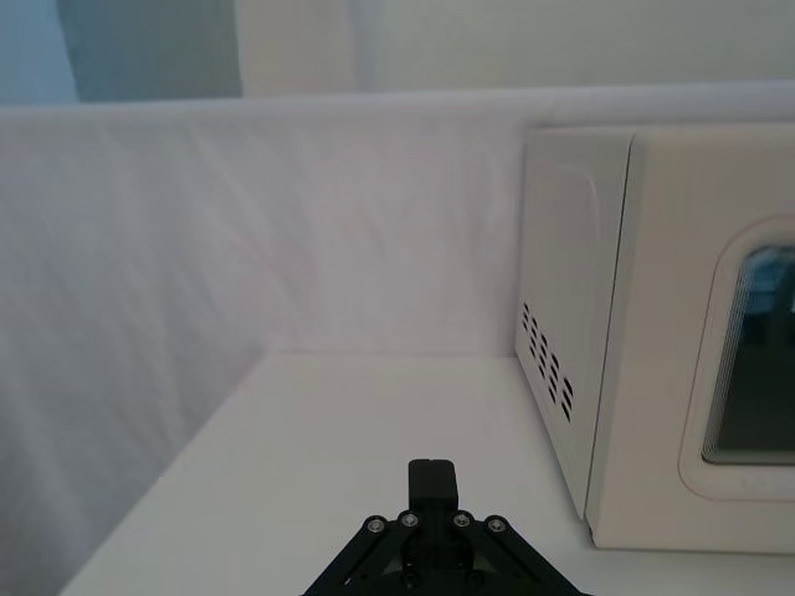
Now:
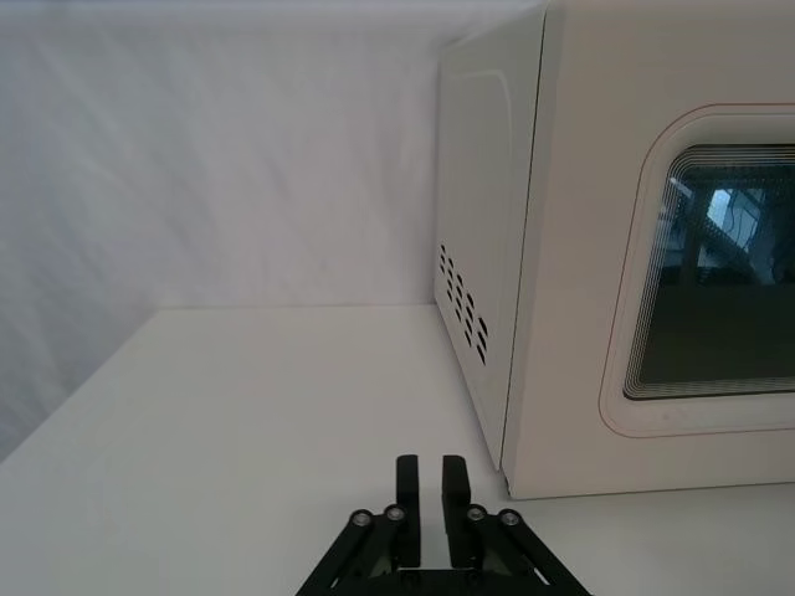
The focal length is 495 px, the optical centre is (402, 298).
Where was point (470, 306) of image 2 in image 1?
[554, 366]
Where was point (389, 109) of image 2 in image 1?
[478, 182]
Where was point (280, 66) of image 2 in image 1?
[384, 147]
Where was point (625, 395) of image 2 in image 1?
[704, 459]
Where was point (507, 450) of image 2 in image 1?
[592, 502]
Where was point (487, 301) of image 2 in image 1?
[573, 365]
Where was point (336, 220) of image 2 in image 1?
[426, 278]
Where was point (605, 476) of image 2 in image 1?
[686, 533]
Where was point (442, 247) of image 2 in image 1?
[526, 307]
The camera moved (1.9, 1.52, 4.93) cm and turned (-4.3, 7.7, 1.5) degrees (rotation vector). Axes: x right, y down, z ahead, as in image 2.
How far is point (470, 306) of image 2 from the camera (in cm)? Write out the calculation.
Same point in image 1: (554, 366)
Lens distortion: small
With the camera's turn undone = (554, 366) rotated by (4.3, -7.7, -1.5) degrees = (484, 324)
Shift in y = 324 - 306 = 18 px
Pixels from centre = 324 - 298 = 26 px
Depth = (focal length * move down - pixels from centre * move ahead) / shift = (495 * 1.52 - 26 * 4.93) / 18 = (752.4 - 128.18) / 18 = 624.22 / 18 = 34.7 cm
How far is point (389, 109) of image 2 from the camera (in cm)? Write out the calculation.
Same point in image 1: (478, 182)
Lens distortion: small
With the camera's turn undone = (478, 182) rotated by (4.3, -7.7, -1.5) degrees = (408, 142)
Shift in y = 142 - 109 = 33 px
Pixels from centre = 142 - 298 = -156 px
Depth = (focal length * move down - pixels from centre * move ahead) / shift = (495 * 1.52 - (-156) * 4.93) / 33 = (752.4 - (-769.08)) / 33 = 1521.48 / 33 = 46.1 cm
